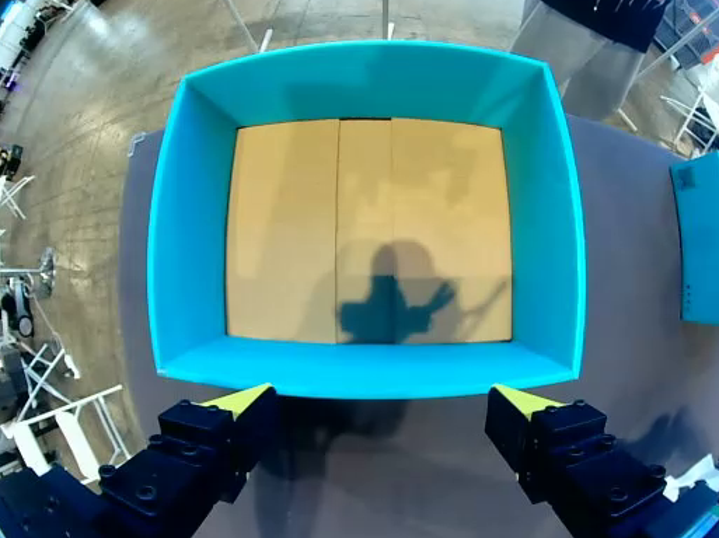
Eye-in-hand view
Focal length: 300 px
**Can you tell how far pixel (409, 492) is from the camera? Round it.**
Pixel (409, 492) lies at roughly 13 in from the camera.

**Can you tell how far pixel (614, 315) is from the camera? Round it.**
Pixel (614, 315) lies at roughly 12 in from the camera.

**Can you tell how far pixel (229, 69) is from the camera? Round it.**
Pixel (229, 69) lies at roughly 9 in from the camera.

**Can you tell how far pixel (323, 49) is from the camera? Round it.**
Pixel (323, 49) lies at roughly 9 in from the camera.

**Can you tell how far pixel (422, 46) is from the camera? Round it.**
Pixel (422, 46) lies at roughly 8 in from the camera.

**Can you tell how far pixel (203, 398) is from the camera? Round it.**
Pixel (203, 398) lies at roughly 14 in from the camera.

